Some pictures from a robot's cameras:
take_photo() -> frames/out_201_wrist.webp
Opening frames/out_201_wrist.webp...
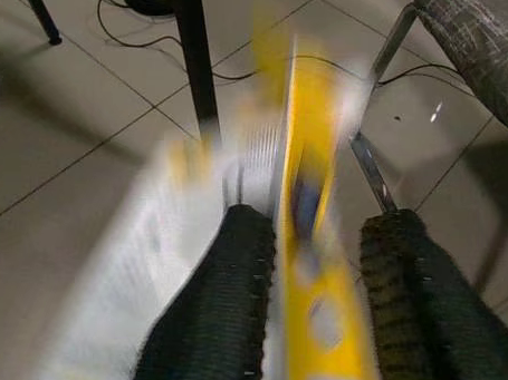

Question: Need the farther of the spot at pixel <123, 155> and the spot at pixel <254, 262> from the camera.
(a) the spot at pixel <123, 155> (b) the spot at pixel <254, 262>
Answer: a

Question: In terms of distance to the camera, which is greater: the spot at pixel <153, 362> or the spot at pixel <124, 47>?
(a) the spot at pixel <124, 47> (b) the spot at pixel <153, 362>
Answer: a

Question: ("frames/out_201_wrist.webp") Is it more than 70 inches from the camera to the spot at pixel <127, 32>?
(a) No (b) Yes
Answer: a

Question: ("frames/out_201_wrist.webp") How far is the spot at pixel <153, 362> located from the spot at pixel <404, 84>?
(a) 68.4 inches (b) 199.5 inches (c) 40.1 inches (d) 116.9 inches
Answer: c

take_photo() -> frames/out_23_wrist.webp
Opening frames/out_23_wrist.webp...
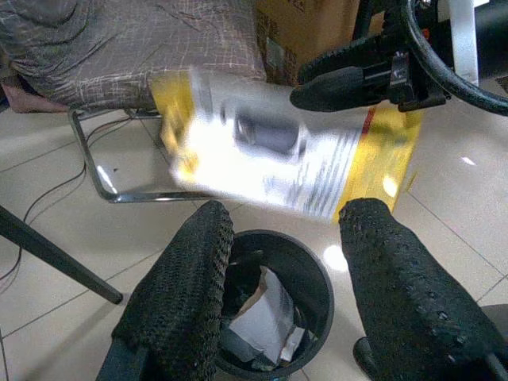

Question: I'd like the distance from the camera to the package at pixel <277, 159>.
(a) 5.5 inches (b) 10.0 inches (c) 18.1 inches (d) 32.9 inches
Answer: b

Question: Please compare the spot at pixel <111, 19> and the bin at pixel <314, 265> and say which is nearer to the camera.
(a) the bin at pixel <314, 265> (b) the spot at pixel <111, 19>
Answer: a

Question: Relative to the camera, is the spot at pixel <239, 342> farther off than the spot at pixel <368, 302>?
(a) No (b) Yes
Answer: b

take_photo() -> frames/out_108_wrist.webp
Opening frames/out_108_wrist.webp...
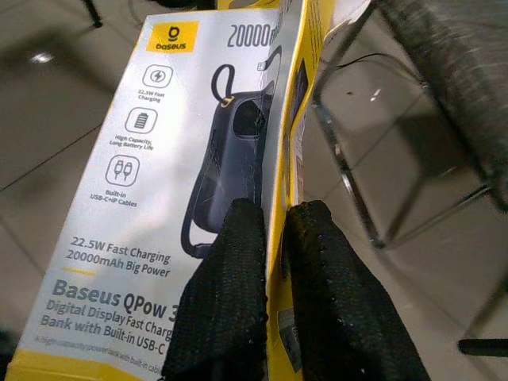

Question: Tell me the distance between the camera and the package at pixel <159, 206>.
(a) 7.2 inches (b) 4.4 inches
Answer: b

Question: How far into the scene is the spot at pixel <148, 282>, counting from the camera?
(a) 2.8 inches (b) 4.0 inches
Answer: b

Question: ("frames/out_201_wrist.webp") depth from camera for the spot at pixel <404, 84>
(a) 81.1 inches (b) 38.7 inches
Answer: b

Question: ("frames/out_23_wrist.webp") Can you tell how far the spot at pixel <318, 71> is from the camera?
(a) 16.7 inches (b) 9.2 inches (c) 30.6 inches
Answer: b

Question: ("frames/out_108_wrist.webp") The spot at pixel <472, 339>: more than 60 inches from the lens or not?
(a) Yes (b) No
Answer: b

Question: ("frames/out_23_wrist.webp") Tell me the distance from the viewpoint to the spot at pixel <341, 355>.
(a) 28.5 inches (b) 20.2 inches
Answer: a

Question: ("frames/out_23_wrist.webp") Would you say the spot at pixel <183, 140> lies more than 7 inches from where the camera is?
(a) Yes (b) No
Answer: a

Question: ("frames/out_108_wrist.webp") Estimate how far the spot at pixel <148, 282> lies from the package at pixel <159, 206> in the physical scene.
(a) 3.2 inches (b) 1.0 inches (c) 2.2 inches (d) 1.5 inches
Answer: b

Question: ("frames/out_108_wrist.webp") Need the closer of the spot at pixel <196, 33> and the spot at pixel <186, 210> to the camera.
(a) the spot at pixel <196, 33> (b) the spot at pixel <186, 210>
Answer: b

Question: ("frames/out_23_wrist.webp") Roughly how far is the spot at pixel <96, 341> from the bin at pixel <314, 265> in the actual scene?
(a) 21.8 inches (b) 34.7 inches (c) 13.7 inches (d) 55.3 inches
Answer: a

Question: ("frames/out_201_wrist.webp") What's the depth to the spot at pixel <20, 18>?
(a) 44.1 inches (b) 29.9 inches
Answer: a

